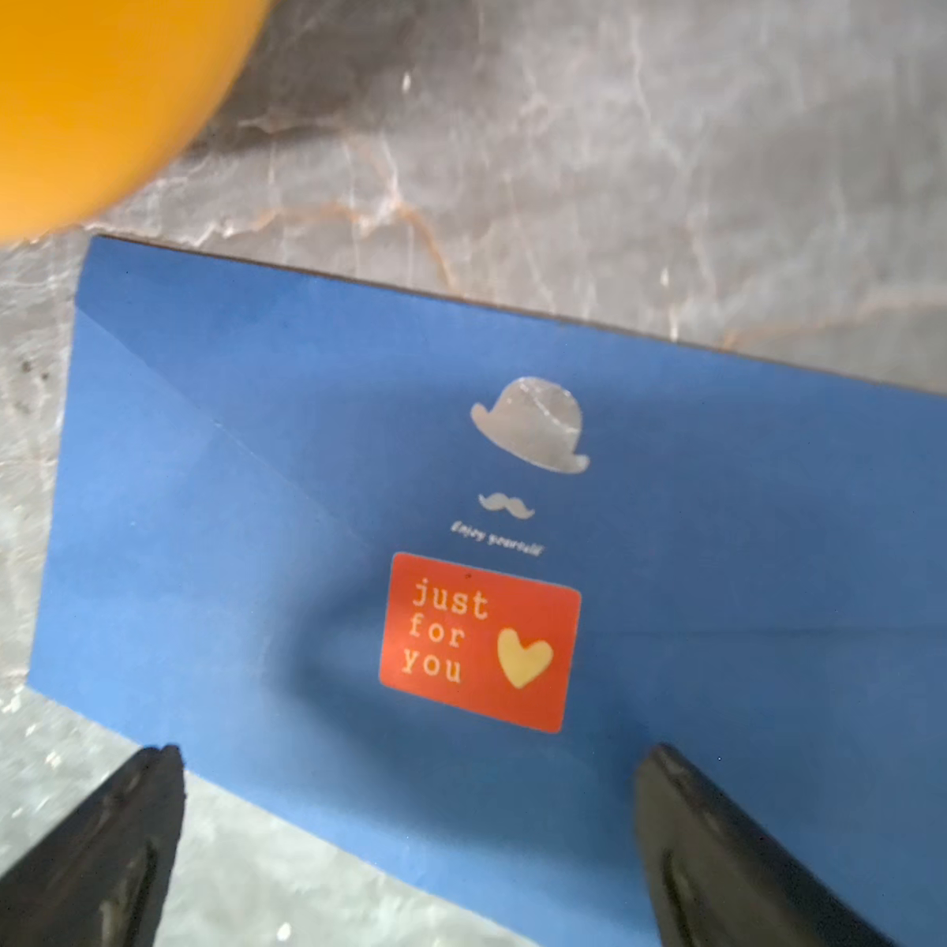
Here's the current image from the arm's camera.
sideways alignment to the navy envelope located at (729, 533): 6 cm right
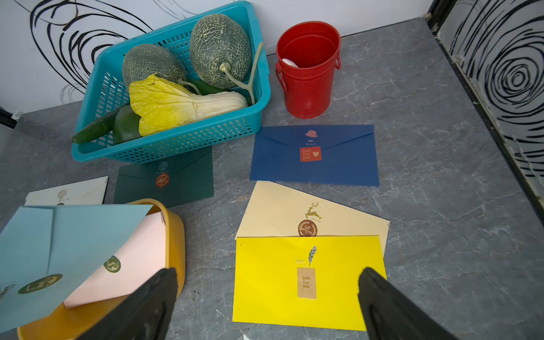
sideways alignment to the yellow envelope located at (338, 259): 11 cm right
